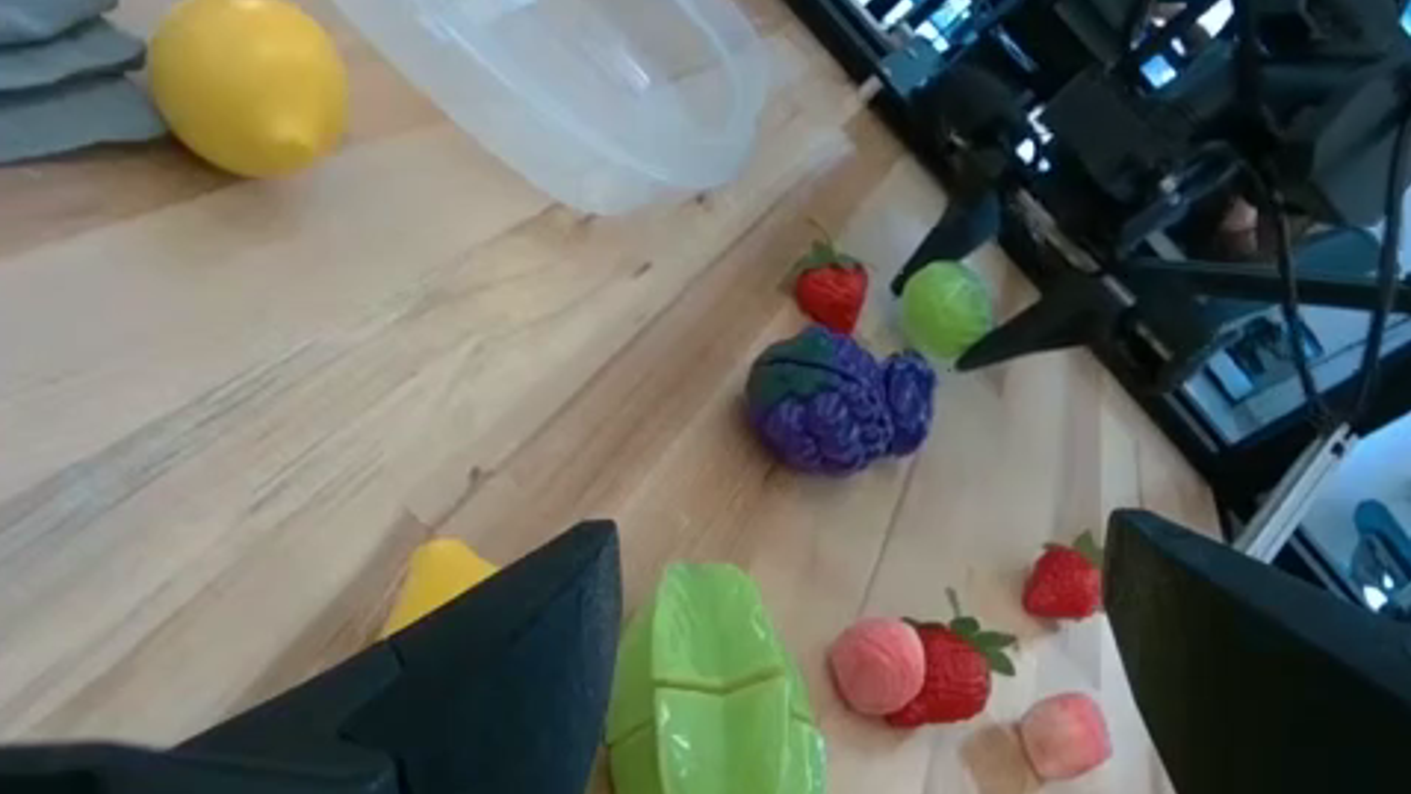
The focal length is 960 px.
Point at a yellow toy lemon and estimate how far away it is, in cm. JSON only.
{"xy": [246, 60], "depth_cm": 22.2}
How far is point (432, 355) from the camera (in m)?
0.260
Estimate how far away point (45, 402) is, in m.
0.184
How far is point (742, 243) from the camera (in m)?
0.420
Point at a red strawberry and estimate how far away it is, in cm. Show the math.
Location: (969, 647)
Edge pixels: (906, 725), (979, 628)
Size in the image = √((979 - 906)² + (725 - 628)²) = 121 px
Real size ≈ 4.0 cm
Depth = focal length × real size / size in the image = 960 × 4.0 / 121 = 31.7 cm
